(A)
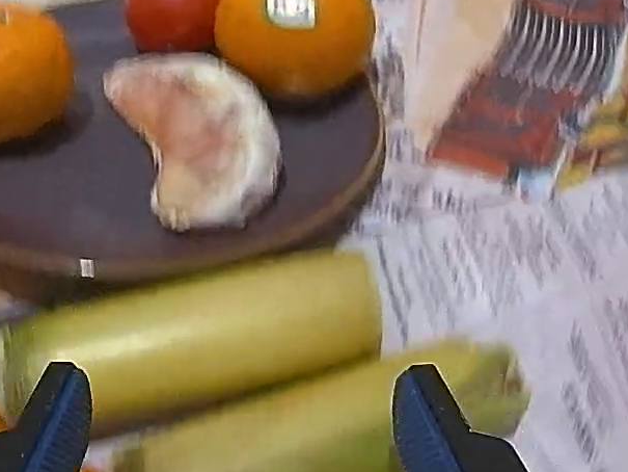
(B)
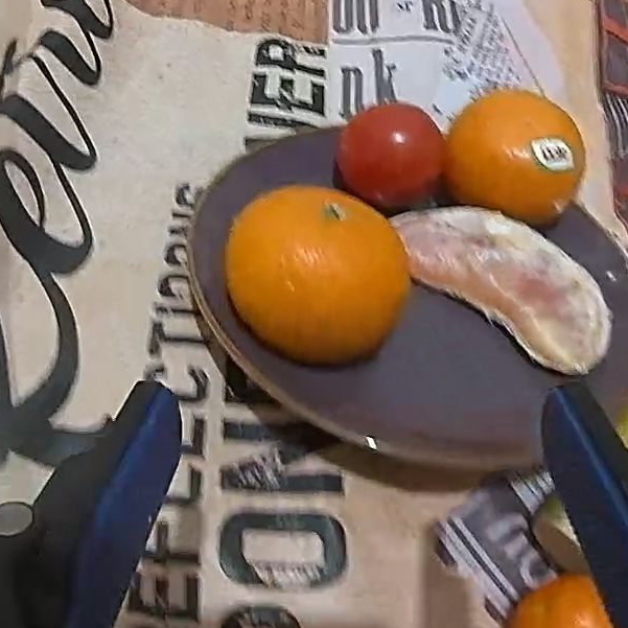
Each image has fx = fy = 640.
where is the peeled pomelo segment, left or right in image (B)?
Right
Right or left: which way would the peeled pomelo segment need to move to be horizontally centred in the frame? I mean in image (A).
Right
